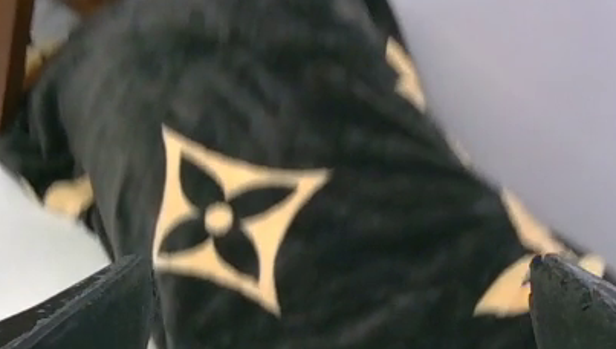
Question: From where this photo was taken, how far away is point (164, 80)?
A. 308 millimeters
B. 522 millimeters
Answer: B. 522 millimeters

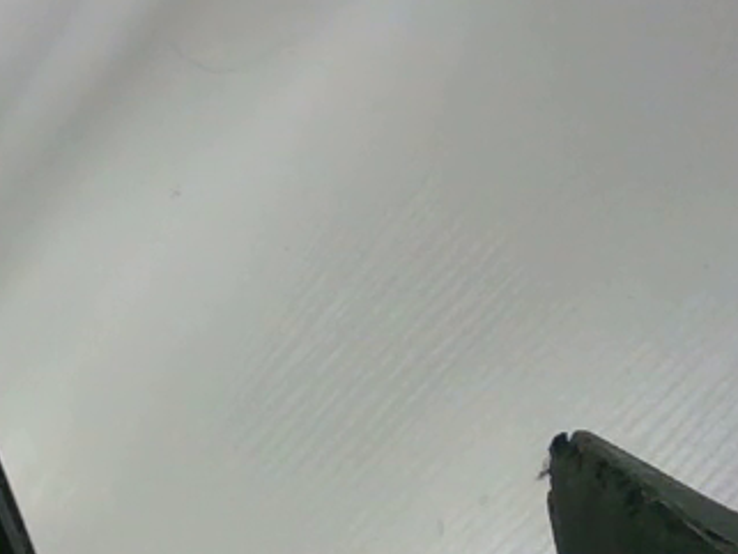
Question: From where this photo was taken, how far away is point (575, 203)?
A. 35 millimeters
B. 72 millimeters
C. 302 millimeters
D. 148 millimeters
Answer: C. 302 millimeters

